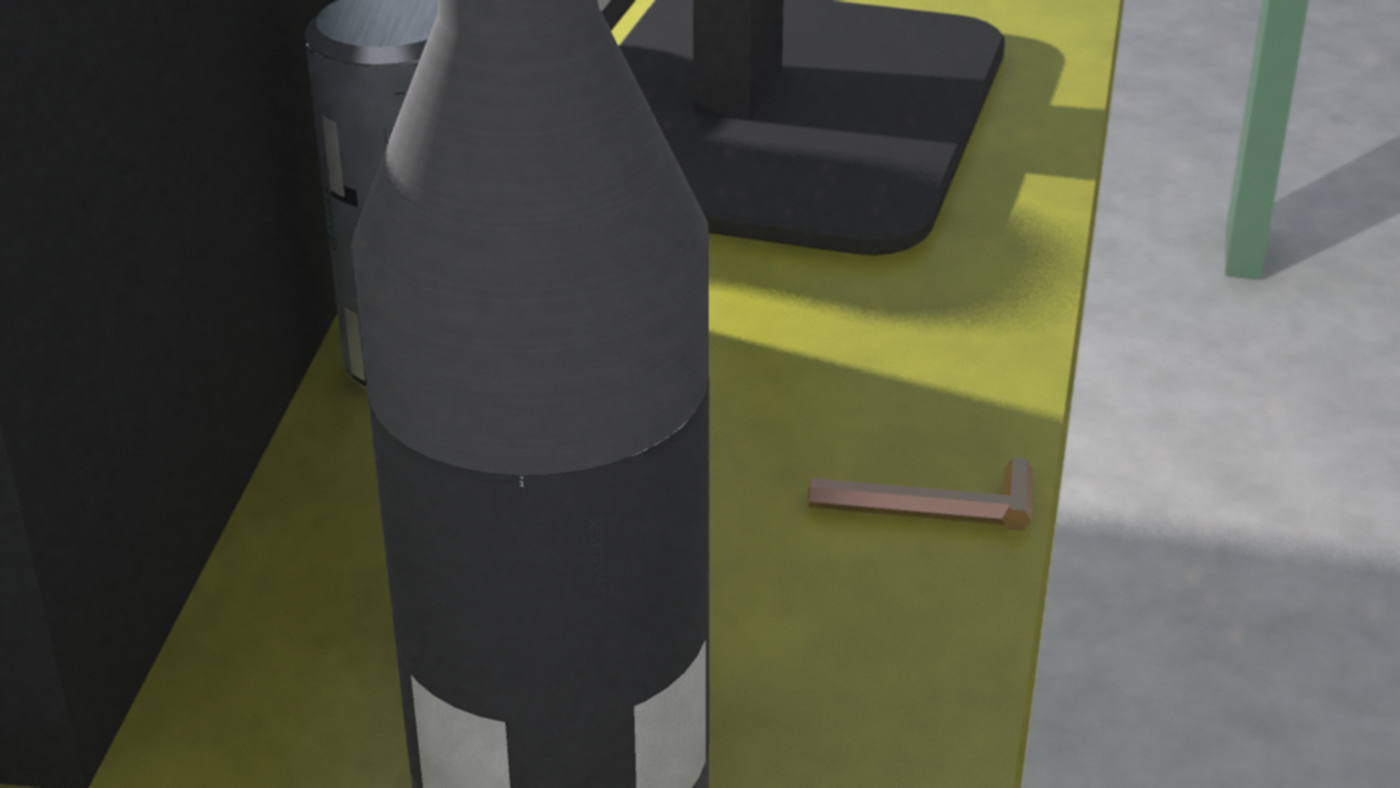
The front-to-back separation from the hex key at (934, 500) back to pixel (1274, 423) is 1.467m.
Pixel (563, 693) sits 0.464m from the camera.
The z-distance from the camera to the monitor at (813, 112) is 0.885m.
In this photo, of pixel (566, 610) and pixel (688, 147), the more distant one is pixel (688, 147).
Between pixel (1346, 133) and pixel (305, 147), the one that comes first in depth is pixel (305, 147).
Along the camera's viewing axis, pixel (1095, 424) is 2.126m out.
